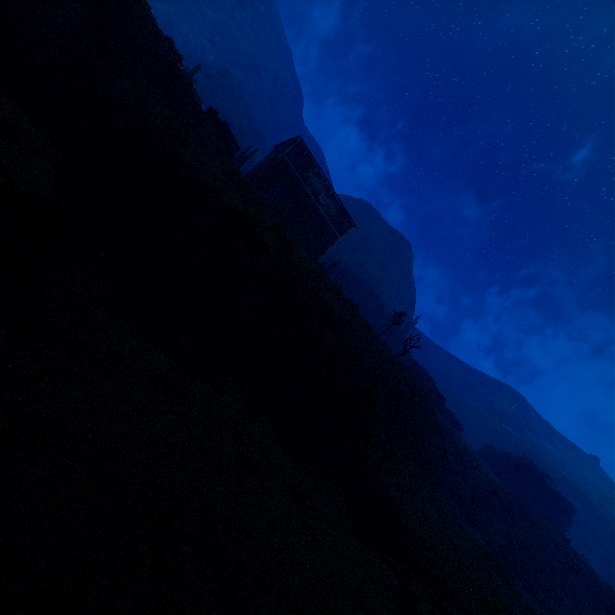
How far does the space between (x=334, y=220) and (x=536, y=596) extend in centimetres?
3335

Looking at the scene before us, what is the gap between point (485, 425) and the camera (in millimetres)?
62031

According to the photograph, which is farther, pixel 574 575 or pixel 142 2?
pixel 574 575

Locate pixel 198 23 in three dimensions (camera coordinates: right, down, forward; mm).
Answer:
(-27510, -71624, 77562)

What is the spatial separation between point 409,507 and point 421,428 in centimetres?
852

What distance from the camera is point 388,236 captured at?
75.7m

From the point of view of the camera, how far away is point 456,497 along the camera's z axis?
83.9 feet

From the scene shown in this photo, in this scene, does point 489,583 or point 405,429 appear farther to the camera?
point 405,429

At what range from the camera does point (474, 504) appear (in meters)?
26.0

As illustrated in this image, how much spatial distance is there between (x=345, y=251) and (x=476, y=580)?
55.2m

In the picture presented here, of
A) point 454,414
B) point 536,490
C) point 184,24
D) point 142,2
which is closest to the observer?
point 142,2

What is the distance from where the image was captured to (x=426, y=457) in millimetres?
19047

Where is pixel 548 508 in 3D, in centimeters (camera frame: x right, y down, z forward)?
(2644, 2212, 3378)

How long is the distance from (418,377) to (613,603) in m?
21.7

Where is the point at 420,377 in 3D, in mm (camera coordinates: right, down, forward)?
(13609, 8397, 37062)

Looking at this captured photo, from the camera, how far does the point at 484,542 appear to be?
2341 cm

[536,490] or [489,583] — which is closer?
[489,583]

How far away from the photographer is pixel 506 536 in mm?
24531

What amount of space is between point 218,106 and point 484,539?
219ft

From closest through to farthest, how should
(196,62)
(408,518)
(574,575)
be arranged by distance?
(408,518) → (574,575) → (196,62)

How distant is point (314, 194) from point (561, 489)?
201 ft

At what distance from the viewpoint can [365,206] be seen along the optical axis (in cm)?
7869

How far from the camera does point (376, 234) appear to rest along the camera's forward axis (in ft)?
225
